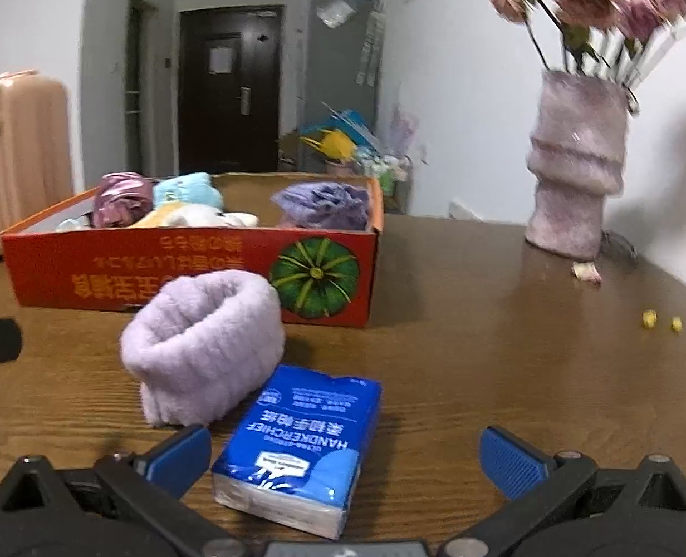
Along the viewing direction, how far away is the blue plush @ x=187, y=191? (Unit: mm) Answer in JSON. Answer: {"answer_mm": 437}
What's the range from the camera to the lilac wristband @ x=204, y=338? (Unit: mm) Answer in JSON. Answer: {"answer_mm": 177}
Of the vase @ x=577, y=163 and the blue tissue pack @ x=302, y=447, which lies nearer to the camera? Answer in JSON. Answer: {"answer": "blue tissue pack"}
What's the camera's distance to point x=176, y=460? (Unit: mm) Answer in JSON. Answer: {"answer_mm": 96}
Estimate the distance from the camera to point x=470, y=415. (Unit: mm) Answer in JSON. Answer: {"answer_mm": 208}
Determine whether point x=623, y=498 or point x=364, y=299 is closer to the camera. Answer in JSON. Answer: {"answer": "point x=623, y=498"}
Looking from the camera, how much further away is point x=669, y=375 than point x=294, y=388? (Unit: mm) Answer in JSON. Answer: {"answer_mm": 65}
